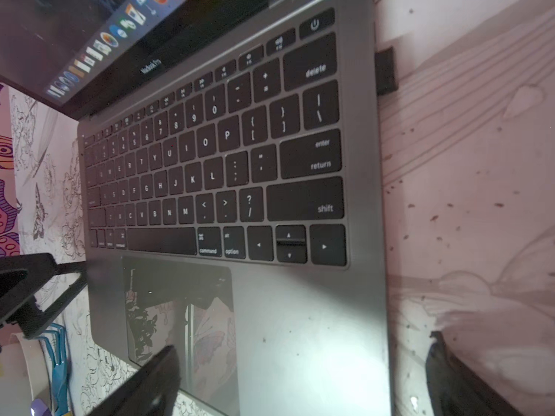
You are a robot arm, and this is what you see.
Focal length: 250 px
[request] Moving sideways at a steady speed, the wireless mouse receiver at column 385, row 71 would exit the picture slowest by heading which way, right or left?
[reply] left
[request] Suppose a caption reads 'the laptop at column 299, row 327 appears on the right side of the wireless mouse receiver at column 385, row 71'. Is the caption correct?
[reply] no
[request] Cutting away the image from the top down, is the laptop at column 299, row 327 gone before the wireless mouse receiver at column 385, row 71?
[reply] no
